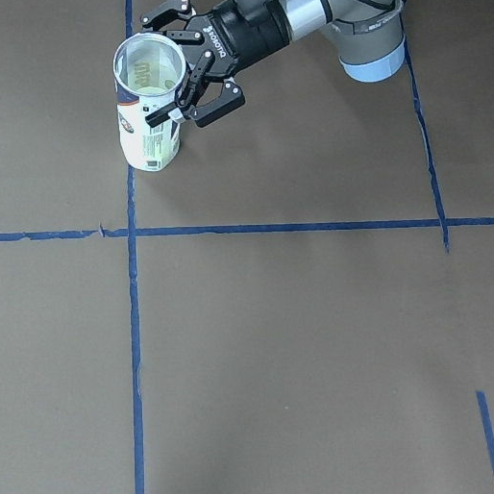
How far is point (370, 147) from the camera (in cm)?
89.9
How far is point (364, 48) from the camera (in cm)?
75.6
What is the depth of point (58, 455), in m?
0.73
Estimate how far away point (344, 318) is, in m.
0.80
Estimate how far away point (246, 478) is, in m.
0.73
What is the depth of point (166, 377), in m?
0.76
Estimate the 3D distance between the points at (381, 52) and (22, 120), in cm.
46.4
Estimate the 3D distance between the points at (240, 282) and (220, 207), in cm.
9.9
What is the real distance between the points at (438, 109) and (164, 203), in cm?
40.8
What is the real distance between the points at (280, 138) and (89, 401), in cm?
40.9
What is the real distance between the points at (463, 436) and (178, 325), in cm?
34.4
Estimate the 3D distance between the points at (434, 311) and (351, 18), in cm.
37.4
